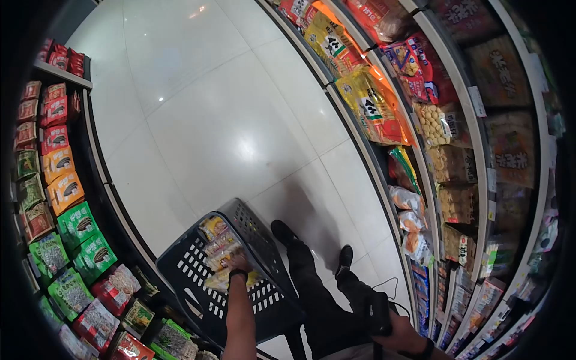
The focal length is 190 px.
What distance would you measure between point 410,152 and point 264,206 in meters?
0.820

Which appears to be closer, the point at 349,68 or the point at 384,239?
the point at 349,68

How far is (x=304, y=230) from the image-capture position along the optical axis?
1.082m

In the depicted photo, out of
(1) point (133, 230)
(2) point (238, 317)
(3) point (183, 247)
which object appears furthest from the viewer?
(1) point (133, 230)

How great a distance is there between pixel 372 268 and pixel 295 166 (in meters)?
1.041

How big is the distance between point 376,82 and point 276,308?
37.49 inches

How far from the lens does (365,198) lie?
1.136 metres

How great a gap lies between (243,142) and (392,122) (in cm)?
76.2

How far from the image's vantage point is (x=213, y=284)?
0.646 meters

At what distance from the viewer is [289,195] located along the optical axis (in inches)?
41.32

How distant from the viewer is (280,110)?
99.4 cm

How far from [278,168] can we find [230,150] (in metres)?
0.290

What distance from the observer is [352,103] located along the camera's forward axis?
847 millimetres

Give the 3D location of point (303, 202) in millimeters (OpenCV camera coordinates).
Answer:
(72, 136, 1061)

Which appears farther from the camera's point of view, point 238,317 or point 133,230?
point 133,230

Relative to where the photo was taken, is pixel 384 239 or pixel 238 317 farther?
pixel 384 239

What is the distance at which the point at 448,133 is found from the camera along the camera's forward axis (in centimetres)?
46.1

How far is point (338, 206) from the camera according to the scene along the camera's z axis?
111.0cm

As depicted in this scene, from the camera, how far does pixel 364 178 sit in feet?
3.652

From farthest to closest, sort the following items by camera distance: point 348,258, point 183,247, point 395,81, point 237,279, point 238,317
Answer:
point 348,258
point 183,247
point 395,81
point 237,279
point 238,317

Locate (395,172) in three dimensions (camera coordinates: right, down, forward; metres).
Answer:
(0.621, -0.038, 0.968)

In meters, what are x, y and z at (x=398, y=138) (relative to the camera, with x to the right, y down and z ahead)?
(0.476, -0.179, 0.705)

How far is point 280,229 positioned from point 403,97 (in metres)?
0.916
